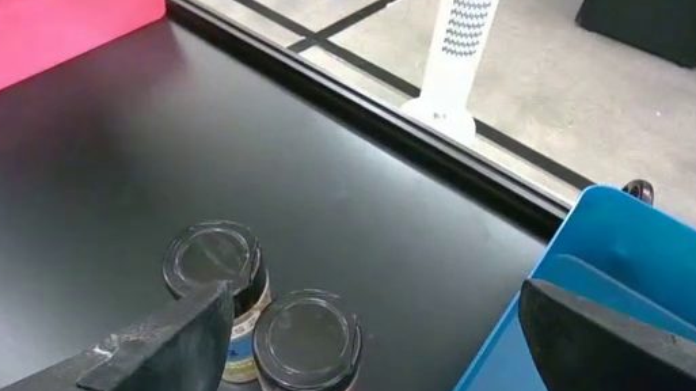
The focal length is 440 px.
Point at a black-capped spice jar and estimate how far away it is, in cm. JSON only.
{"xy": [310, 333], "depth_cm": 17.6}
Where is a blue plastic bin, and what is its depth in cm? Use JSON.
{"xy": [626, 257], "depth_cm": 30.6}
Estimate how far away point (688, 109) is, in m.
1.87
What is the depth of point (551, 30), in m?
2.20
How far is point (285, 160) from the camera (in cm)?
37.8
